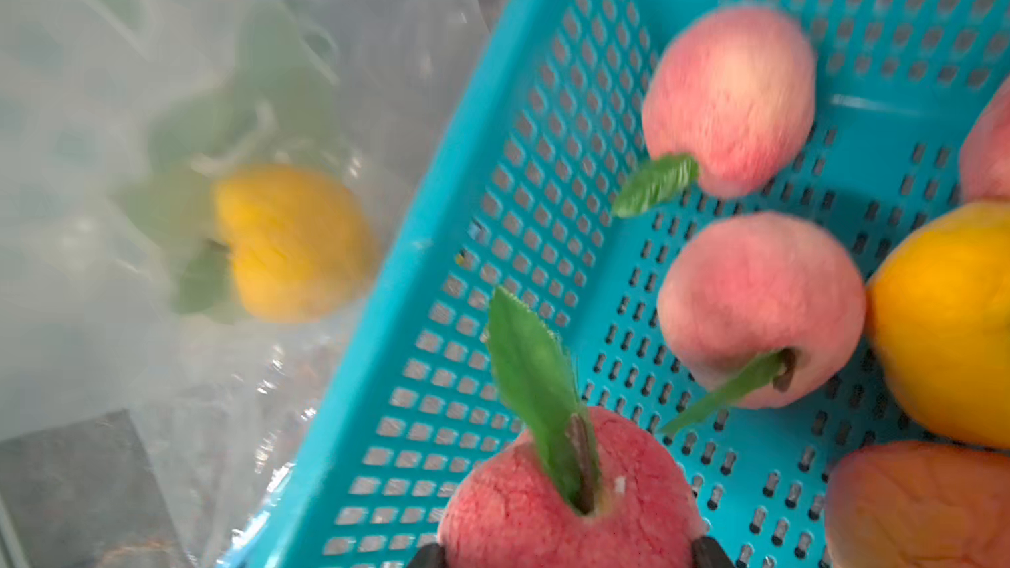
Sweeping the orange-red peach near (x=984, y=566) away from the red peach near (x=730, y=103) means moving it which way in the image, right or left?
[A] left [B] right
[B]
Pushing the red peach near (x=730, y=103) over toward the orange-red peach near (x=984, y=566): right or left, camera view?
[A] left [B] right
[B]
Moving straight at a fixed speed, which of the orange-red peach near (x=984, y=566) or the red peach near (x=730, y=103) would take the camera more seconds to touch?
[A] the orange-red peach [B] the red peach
[B]
